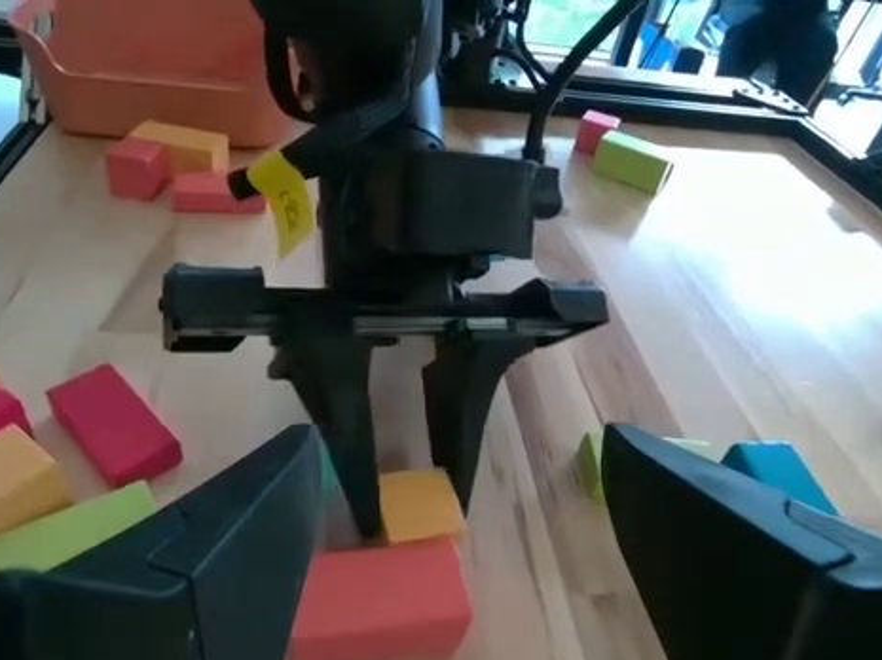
### To keep a napkin apart from the tan block at (4,484), which side of the photo, left or right, should it be placed on?
right

### If only the left half of the picture were blacked out, would the tan block at (4,484) be mostly blacked out too?
yes

